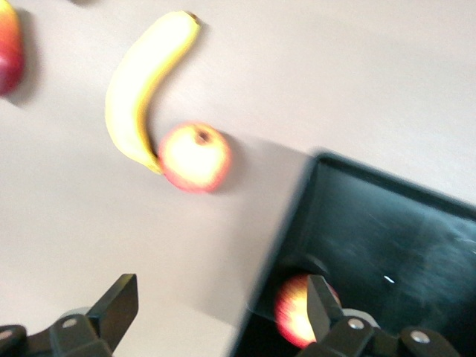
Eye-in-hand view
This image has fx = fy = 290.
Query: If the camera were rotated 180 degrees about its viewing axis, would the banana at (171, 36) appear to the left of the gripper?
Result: no
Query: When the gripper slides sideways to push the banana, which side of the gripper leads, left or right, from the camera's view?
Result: left
